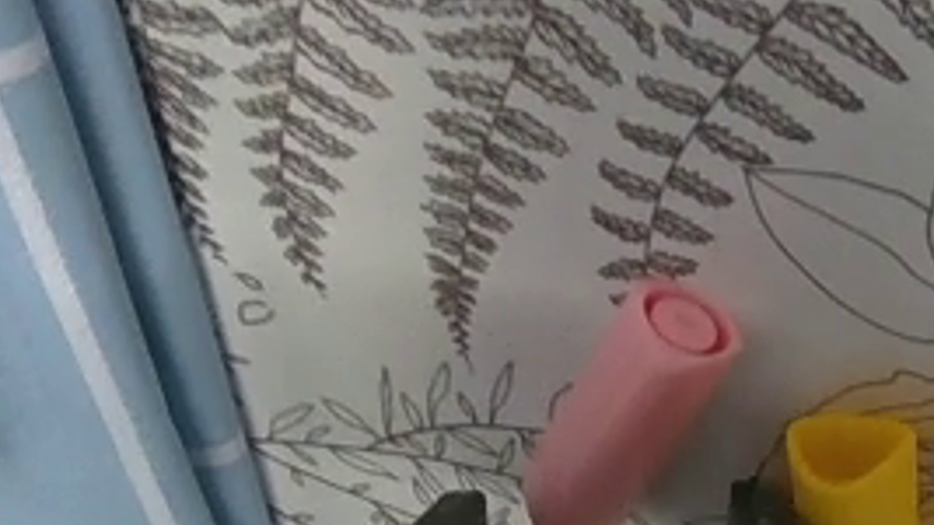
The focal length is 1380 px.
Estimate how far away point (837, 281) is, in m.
0.13
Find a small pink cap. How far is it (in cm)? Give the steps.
Location: (631, 407)
Edges: (573, 386), (673, 450)
Span in pixels = sqrt((673 - 573)^2 + (450 - 386)^2) = 119 px
Actual span: about 1.2 cm
Distance = focal length * actual span / span in pixels = 1380 * 1.2 / 119 = 13.9 cm
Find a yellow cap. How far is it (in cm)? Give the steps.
Location: (855, 477)
Edges: (808, 524), (917, 519)
Span in pixels = sqrt((917 - 808)^2 + (524 - 519)^2) = 109 px
Actual span: about 1.1 cm
Distance = focal length * actual span / span in pixels = 1380 * 1.1 / 109 = 13.9 cm
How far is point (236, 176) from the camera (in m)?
0.15
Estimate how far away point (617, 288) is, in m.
0.14
